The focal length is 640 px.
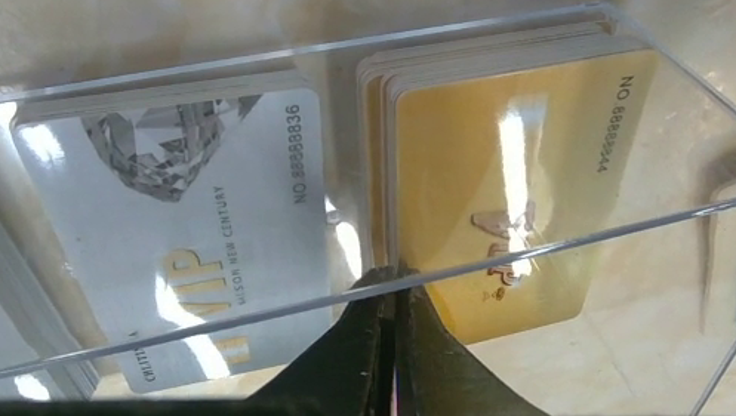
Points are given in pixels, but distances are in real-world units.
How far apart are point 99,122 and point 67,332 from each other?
2.63 inches

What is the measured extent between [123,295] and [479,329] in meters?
0.088

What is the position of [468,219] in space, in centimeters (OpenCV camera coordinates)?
(2.2, 0.3, 13.8)

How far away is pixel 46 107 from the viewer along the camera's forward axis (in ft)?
0.384

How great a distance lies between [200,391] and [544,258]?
110 millimetres

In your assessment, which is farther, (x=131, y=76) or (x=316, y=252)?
(x=316, y=252)

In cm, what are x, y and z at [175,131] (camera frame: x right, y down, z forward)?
(-3.6, -1.4, 12.0)

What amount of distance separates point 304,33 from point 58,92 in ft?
0.154

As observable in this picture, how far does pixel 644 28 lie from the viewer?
14.0 centimetres

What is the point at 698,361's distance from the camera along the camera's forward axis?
0.880 ft

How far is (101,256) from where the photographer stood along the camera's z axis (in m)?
0.136

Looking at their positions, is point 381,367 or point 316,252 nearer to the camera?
point 381,367

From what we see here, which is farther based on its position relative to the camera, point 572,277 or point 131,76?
point 572,277

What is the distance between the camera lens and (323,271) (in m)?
0.156

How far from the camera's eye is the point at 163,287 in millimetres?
147

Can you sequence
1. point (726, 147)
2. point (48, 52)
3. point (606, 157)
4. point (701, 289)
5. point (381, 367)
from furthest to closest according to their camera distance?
point (701, 289), point (726, 147), point (606, 157), point (48, 52), point (381, 367)

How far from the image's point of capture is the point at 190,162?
12.5cm

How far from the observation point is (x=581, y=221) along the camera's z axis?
146mm

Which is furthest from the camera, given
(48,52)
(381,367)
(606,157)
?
(606,157)

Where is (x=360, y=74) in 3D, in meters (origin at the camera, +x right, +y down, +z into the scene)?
(-0.001, -0.026, 0.126)

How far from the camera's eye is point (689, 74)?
14.0 cm

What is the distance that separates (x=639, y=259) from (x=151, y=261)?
150 mm

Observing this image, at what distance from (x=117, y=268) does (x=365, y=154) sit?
0.059 m
